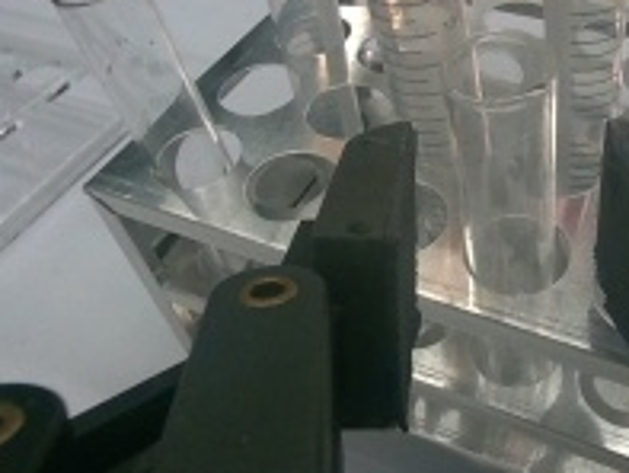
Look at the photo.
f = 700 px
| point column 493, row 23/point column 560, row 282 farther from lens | point column 493, row 23 |
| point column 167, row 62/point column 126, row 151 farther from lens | point column 126, row 151 |
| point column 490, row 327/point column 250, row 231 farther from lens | point column 250, row 231 |
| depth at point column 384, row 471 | 175 millimeters |
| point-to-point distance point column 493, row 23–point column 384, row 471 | 114 millimeters |
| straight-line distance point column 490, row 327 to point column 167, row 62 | 75 millimeters |
